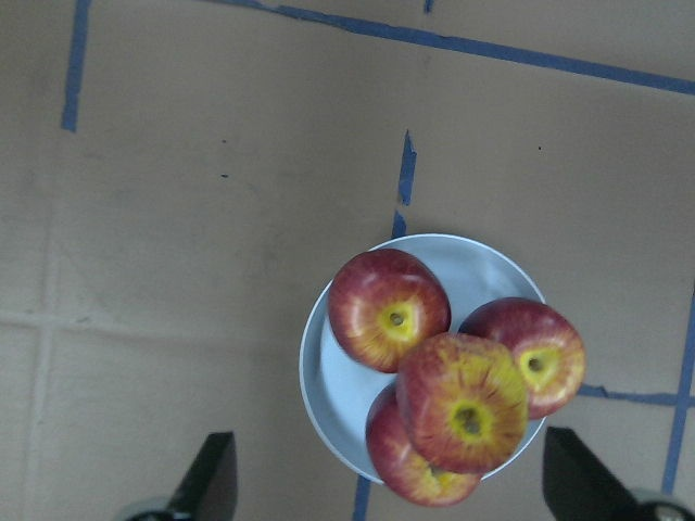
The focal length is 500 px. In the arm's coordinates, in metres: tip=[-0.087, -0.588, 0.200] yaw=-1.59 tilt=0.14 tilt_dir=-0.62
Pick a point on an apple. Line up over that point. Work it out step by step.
Apple: pixel (387, 301)
Going straight down, the gripper lands at: (353, 363)
Gap right in the picture ~ 0.019 m
Gap up in the picture ~ 0.037 m
Picture right, in the arm's axes = (cos(yaw), sin(yaw)) = (cos(-1.59), sin(-1.59)) = (-0.019, -1.000)
Picture up, in the arm's axes = (-sin(yaw), cos(yaw)) = (1.000, -0.019)
Move = gap right * picture right + gap up * picture up = 0.019 * (-0.019, -1.000) + 0.037 * (1.000, -0.019) = (0.037, -0.020) m
Goal = tip + move = (-0.087, -0.588) + (0.037, -0.020) = (-0.050, -0.608) m
Length of the move = sqrt(0.037**2 + (-0.020)**2) = 0.042 m
Lined up before moving (within 0.02 m)? 0.042 >= 0.02, so no
